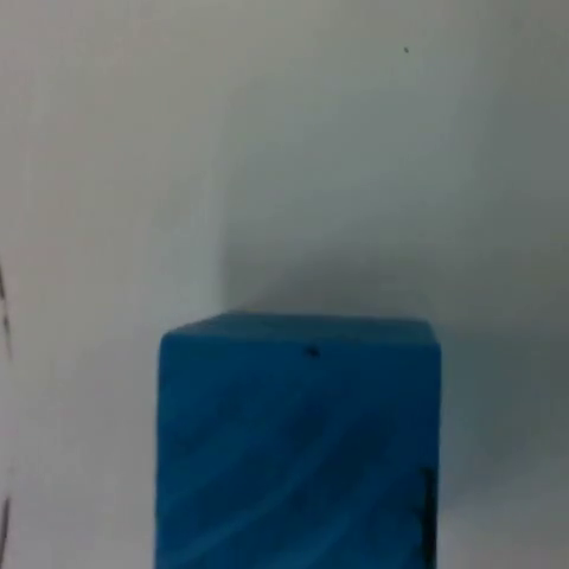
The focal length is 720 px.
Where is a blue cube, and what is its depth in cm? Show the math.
Pixel: (299, 439)
Edge pixels: (158, 441), (438, 441)
Apparent span = 438 - 158 = 280 px
Actual span ≈ 4.9 cm
Depth = focal length × actual span / apparent span = 720 × 4.9 / 280 = 12.6 cm
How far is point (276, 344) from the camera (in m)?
0.13
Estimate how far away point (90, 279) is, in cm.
18.1
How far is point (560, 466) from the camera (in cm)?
17.8
